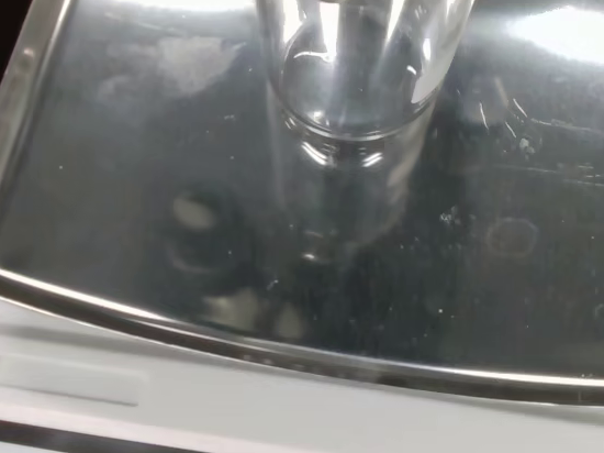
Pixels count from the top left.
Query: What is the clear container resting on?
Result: The shiny metal surface
Query: Find the depth of the point at (x=129, y=243). In cm, please. Round it. Write numbers in words.
Result: seventeen centimetres
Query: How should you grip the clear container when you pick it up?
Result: Gently by its sides, keeping it upright
Query: Range to the spot at (x=92, y=300) (cm)? Round it. Write numbers in words.
Result: seventeen centimetres
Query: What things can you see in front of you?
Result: A clear glass-like container, a shiny dark metal surface with a raised rim, and a white panel along the bottom.
